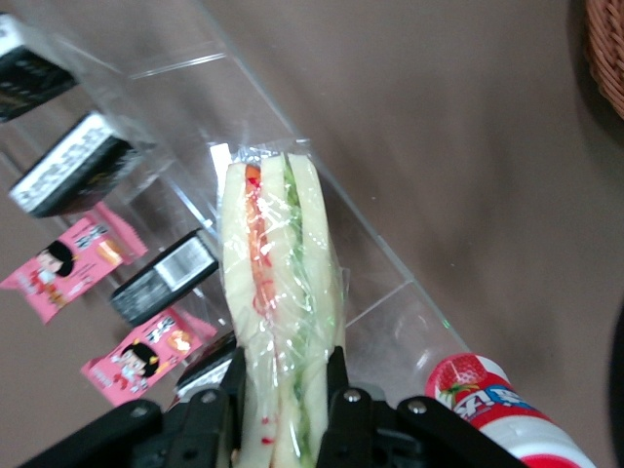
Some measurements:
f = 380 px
> Find the wedge. Give the pixel, then the depth in mm.
(278,322), 140 millimetres
> How far from the camera would you say the surface at (36,188) is, in mm?
223
> Need depth of the surface at (484,126) from the camera. Report lengths in mm.
347
